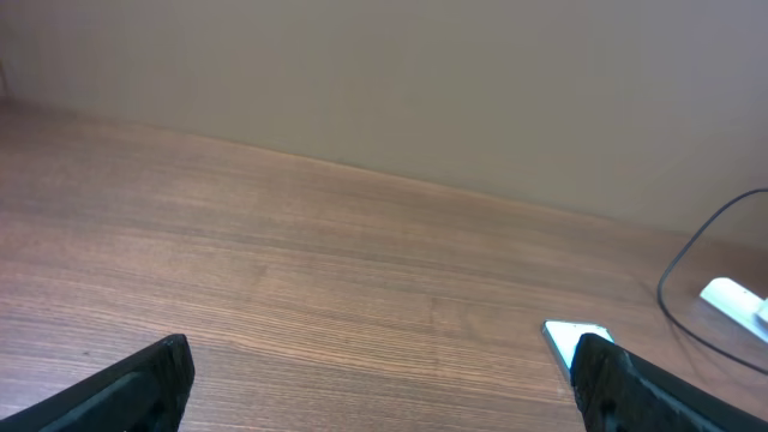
L/R of the phone w.r.t. gripper:
right
axial distance tip to the phone:
22 cm
